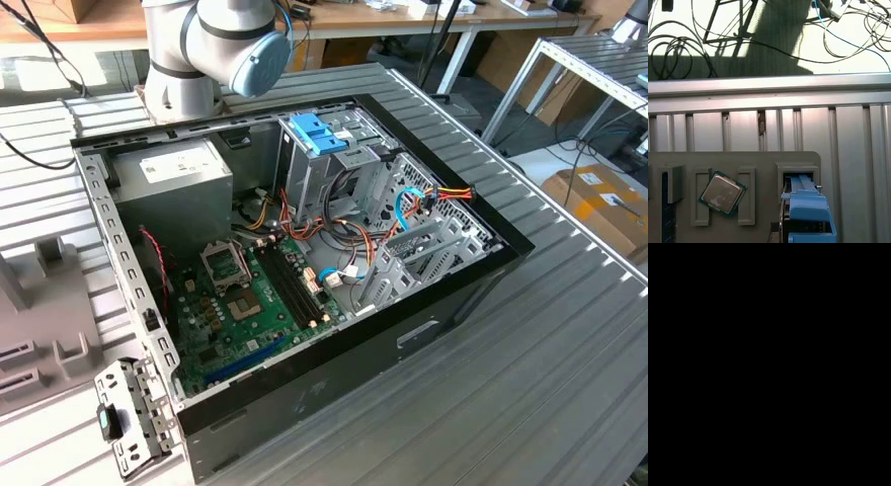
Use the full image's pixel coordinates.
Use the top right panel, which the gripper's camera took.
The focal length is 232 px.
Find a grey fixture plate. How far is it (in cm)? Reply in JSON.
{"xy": [674, 160], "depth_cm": 24.2}
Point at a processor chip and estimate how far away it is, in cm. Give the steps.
Position in the image: (723, 194)
Edges: (707, 184), (738, 203)
Size in the image = √((738 − 707)² + (203 − 184)²) = 36 px
True size ≈ 3.6 cm
Distance = focal length × true size / size in the image = 232 × 3.6 / 36 = 23.2 cm
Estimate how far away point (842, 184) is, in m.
0.262
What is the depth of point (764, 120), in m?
0.263
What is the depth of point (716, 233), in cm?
24.4
